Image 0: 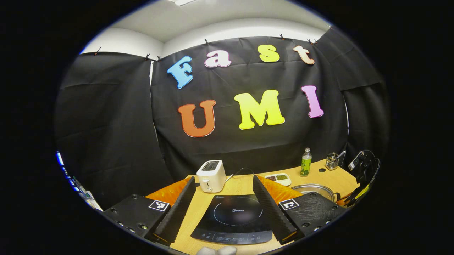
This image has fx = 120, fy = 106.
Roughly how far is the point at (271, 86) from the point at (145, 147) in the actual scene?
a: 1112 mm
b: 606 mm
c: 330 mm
a
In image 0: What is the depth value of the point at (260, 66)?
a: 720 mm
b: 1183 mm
a
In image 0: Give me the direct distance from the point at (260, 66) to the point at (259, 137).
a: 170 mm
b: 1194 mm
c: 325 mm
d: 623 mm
d
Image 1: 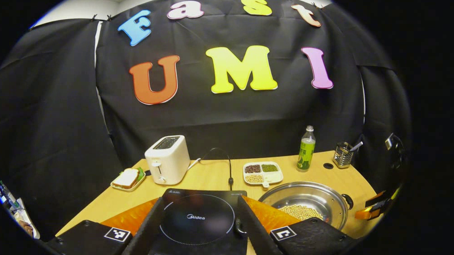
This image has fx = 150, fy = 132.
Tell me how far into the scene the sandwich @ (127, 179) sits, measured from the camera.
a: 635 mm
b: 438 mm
b
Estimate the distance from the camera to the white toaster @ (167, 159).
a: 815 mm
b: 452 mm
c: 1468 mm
b
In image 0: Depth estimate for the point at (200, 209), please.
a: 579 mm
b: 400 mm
b
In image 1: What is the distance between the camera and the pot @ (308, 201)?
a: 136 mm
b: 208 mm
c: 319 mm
c
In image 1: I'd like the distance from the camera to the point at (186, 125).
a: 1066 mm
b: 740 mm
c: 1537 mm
b
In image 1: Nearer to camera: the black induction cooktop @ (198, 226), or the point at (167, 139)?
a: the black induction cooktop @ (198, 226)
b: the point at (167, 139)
a
